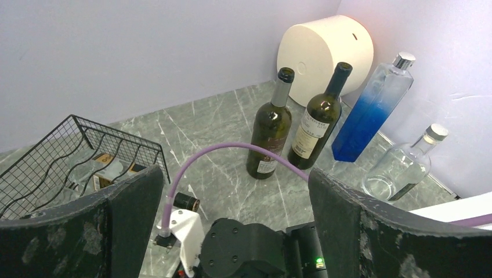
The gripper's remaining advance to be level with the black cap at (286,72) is 28.2 centimeters.
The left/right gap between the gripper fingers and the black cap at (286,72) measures 7.4 centimeters right.
